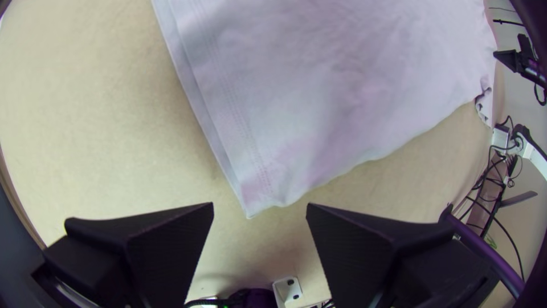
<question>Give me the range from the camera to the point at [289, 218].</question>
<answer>Depth: 15.1 centimeters.</answer>
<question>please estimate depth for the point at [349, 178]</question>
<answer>That's 15.0 centimeters.</answer>
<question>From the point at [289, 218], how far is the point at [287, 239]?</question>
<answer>Straight line: 2.4 centimeters.</answer>
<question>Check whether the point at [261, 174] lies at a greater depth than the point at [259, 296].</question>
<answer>No.</answer>
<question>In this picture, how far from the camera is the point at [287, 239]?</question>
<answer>16.0 centimeters, roughly.</answer>
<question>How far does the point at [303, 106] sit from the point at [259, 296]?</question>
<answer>The distance is about 18.1 centimeters.</answer>
